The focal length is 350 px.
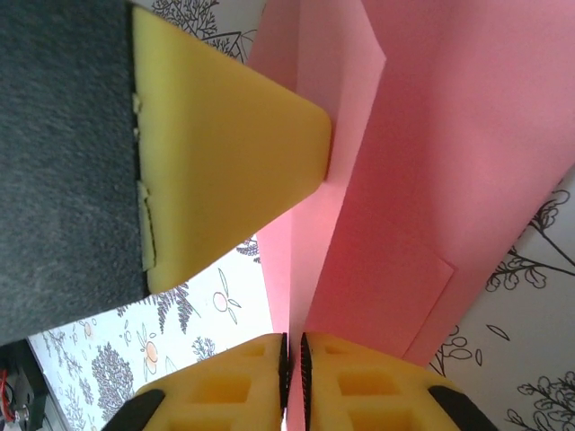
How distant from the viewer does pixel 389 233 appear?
91 mm

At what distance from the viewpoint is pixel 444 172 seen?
8.2 centimetres

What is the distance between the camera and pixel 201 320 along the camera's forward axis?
149mm

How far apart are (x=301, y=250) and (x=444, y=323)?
44 millimetres

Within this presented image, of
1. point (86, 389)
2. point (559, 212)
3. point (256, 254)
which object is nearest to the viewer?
point (559, 212)

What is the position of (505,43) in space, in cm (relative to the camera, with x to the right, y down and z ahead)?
(4.5, -3.6, 7.2)

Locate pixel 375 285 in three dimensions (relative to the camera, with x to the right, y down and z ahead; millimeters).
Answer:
(23, 19, 95)

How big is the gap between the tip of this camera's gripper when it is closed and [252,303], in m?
0.039

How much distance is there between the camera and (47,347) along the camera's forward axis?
287mm

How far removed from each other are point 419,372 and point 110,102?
6.9 centimetres

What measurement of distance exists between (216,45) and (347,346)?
0.373ft

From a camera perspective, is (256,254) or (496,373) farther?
(256,254)

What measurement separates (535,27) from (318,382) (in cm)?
8.1

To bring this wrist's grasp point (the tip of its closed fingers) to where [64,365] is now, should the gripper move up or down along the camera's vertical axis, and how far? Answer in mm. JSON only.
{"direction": "down", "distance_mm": 80}

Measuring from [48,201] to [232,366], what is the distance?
0.047 metres

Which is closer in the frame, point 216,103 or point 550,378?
point 216,103

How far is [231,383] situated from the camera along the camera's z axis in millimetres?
71

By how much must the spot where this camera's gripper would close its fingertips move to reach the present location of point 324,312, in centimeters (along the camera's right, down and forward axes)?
(0.9, -0.7, 1.0)

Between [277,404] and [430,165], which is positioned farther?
[430,165]

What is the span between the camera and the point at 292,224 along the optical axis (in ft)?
0.364

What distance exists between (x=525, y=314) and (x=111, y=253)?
0.082 metres

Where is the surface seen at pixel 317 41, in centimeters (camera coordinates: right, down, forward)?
(0.8, -5.1, 10.3)

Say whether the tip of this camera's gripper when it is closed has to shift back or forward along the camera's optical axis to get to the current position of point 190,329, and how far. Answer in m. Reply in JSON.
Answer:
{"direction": "forward", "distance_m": 0.062}

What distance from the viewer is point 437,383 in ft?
0.209

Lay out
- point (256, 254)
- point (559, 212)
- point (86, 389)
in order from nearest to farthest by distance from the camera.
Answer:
1. point (559, 212)
2. point (256, 254)
3. point (86, 389)

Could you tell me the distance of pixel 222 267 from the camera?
138mm

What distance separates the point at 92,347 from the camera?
22.7 centimetres
